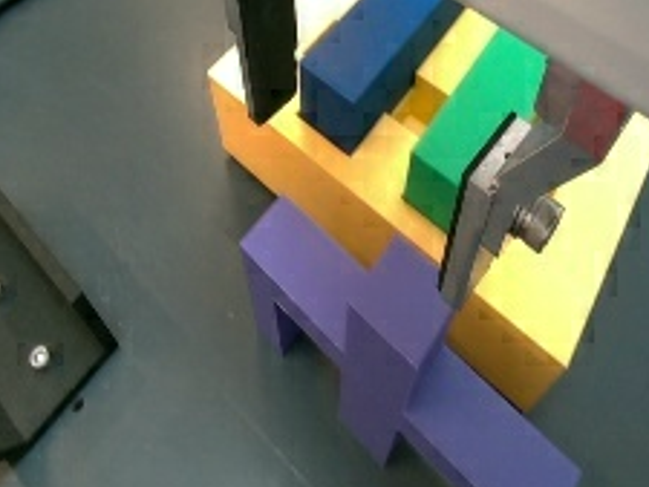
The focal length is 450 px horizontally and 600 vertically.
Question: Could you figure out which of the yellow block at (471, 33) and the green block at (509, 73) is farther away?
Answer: yellow block

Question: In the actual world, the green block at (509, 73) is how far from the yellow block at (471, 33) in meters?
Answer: 0.066

